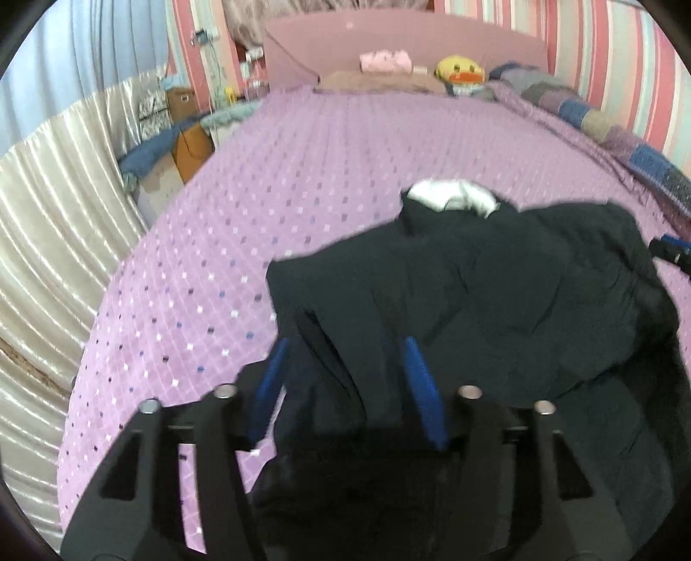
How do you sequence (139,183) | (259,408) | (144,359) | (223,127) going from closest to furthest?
(259,408) → (144,359) → (139,183) → (223,127)

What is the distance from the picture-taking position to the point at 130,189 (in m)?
1.031

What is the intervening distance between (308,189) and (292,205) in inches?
2.41

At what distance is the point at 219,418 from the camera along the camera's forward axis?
64 millimetres

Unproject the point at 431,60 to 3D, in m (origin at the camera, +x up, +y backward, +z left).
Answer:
(1.314, -1.145, -0.524)

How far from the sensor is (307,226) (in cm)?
40.8

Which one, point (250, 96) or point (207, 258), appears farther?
point (250, 96)

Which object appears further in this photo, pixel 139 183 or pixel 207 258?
pixel 139 183

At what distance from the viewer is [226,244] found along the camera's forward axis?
38.4cm

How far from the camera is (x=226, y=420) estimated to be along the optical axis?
0.213 ft

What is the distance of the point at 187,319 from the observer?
292 millimetres

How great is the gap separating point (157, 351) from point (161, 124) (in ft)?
5.819

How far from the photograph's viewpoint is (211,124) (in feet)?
4.483

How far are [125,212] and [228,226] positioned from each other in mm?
1185

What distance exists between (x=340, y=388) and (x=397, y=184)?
0.416 m

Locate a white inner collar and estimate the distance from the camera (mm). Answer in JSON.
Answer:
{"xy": [453, 196], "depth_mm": 375}

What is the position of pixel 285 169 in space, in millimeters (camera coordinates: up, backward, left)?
(246, -563, 136)

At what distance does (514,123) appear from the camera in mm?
792

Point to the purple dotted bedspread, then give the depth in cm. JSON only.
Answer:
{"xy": [280, 194], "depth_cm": 48.5}

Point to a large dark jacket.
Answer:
(475,294)
